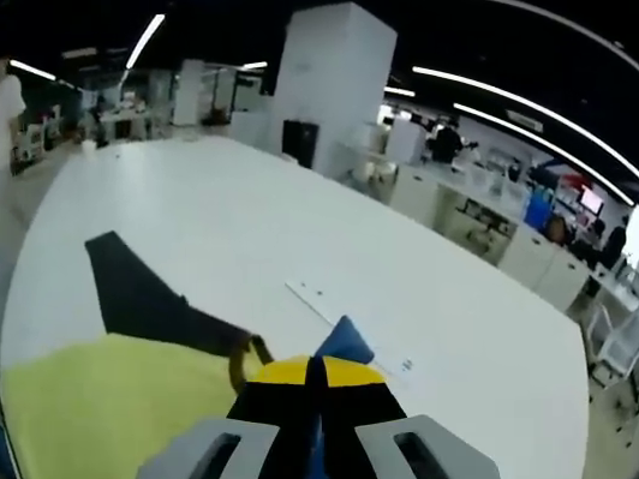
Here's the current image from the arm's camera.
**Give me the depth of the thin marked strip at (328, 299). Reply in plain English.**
The thin marked strip at (328, 299) is at a depth of 44.7 centimetres.

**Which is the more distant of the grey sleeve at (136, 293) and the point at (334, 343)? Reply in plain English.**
Between the grey sleeve at (136, 293) and the point at (334, 343), the more distant from the lens is the grey sleeve at (136, 293).

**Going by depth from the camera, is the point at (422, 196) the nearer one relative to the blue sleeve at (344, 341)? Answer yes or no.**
No.

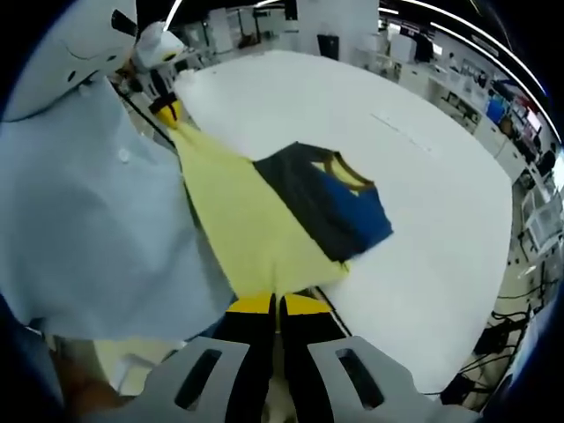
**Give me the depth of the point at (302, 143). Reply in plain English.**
The point at (302, 143) is at a depth of 50.2 centimetres.

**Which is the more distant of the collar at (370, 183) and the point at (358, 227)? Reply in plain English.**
Between the collar at (370, 183) and the point at (358, 227), the more distant from the lens is the collar at (370, 183).

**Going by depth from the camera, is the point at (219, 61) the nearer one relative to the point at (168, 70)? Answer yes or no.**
No.

